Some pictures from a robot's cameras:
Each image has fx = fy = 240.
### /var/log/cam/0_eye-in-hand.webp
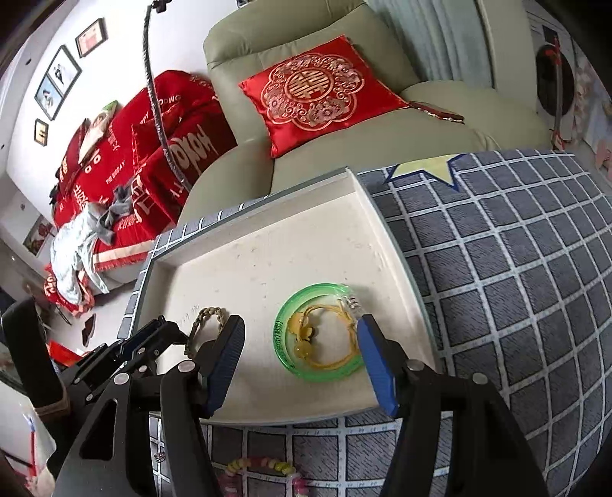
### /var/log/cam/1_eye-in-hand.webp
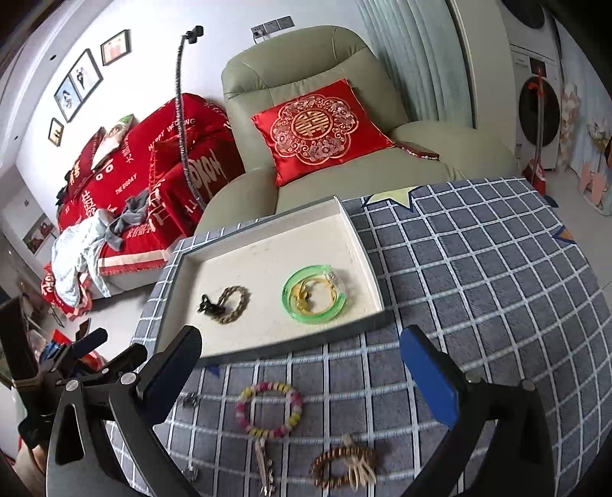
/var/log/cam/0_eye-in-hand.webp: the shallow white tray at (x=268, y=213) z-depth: 257 millimeters
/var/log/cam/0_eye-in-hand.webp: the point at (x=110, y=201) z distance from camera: 1276 millimeters
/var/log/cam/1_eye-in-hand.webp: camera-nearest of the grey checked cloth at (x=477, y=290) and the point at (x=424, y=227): the grey checked cloth at (x=477, y=290)
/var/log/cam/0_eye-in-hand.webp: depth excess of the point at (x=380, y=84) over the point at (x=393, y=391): 450 millimeters
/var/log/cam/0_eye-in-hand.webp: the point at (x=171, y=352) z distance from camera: 221 millimeters
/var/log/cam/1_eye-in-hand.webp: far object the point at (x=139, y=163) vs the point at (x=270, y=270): the point at (x=139, y=163)
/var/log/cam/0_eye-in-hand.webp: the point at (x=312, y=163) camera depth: 503 millimeters
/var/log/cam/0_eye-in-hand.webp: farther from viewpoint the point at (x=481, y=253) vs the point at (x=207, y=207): the point at (x=207, y=207)
